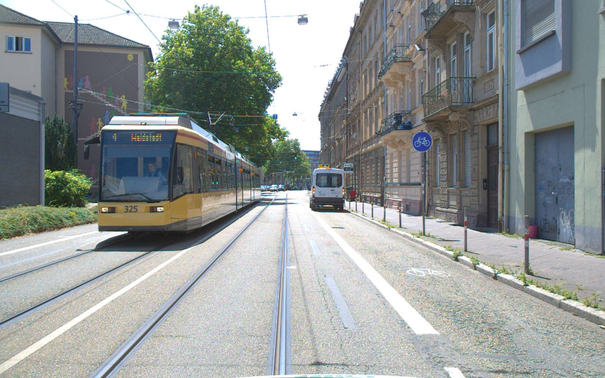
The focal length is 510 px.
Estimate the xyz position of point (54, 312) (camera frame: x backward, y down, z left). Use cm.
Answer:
(-618, 146, 307)

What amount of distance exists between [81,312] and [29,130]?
2385cm

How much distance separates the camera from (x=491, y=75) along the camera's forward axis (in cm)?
1651

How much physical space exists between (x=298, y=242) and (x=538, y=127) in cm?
704

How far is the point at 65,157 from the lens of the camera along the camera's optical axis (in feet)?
108

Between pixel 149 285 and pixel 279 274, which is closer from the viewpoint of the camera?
pixel 149 285

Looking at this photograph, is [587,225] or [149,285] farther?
[587,225]

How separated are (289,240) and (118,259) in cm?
505

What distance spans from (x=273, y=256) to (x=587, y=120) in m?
7.50

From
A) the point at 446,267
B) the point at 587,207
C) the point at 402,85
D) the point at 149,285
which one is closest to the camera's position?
the point at 149,285

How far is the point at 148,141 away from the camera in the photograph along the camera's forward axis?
45.1 feet

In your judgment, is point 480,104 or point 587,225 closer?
point 587,225

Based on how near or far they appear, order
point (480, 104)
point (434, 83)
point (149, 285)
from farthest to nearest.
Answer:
point (434, 83) > point (480, 104) > point (149, 285)

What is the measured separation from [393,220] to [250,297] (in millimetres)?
15351

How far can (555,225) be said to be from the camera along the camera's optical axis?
520 inches

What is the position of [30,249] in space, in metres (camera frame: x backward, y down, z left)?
(-12.40, 1.48, 6.75)

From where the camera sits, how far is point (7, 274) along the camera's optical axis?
29.0 feet

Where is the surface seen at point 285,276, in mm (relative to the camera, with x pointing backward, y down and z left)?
(-8818, 1498, 382)

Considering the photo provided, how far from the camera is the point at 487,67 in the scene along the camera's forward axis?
17.2 metres

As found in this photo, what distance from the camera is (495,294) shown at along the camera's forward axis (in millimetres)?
7554

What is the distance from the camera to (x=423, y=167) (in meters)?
25.3

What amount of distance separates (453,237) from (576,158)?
155 inches

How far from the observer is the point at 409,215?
24.5 metres
